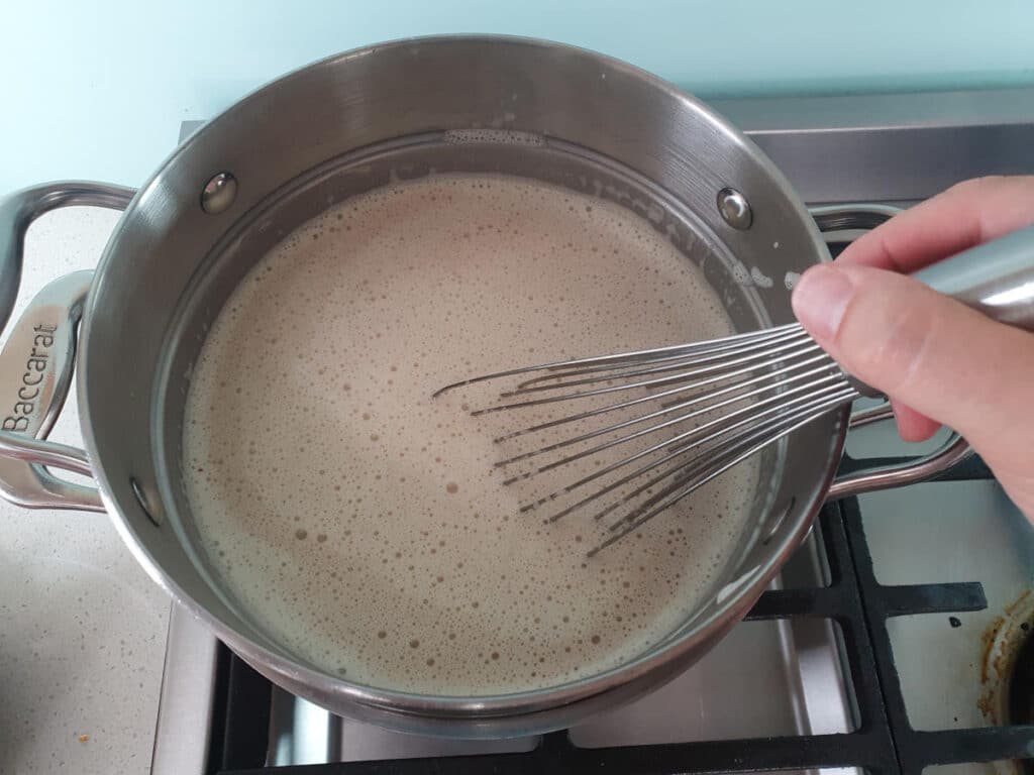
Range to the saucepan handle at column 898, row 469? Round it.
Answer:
33cm
